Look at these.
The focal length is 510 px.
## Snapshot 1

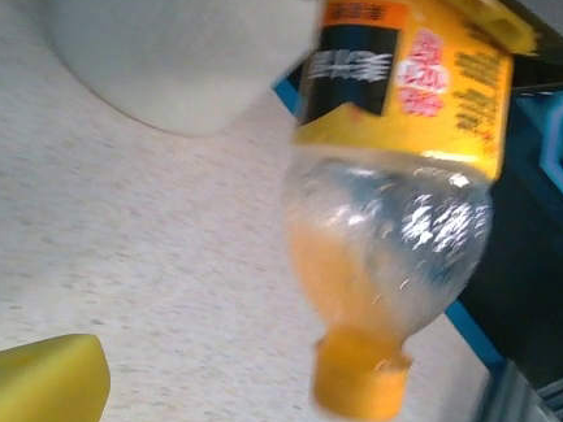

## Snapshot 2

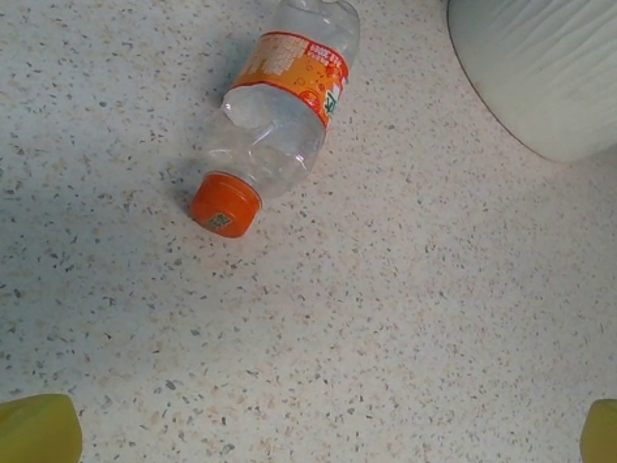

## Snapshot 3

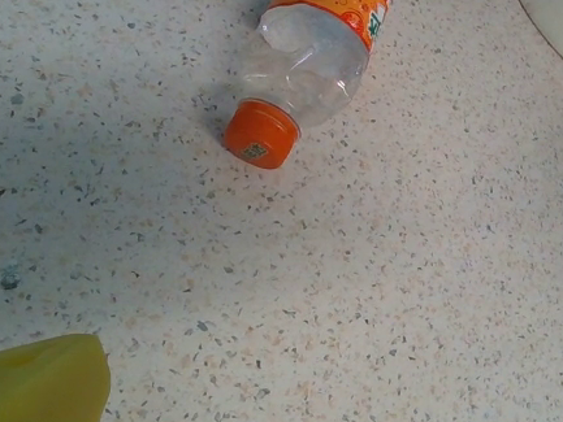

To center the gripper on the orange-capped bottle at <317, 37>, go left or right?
Easy: left.
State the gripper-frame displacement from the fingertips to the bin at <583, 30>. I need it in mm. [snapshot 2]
It needs 191 millimeters to the right, 39 millimeters up and 349 millimeters forward.
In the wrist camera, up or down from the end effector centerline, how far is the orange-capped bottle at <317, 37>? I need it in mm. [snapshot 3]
Jog 25 millimeters up.
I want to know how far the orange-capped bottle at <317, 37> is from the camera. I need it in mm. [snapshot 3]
About 232 millimeters.
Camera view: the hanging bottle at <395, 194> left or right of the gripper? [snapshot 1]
Right for the hanging bottle at <395, 194>.
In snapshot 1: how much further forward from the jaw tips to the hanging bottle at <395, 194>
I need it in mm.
57 millimeters more.
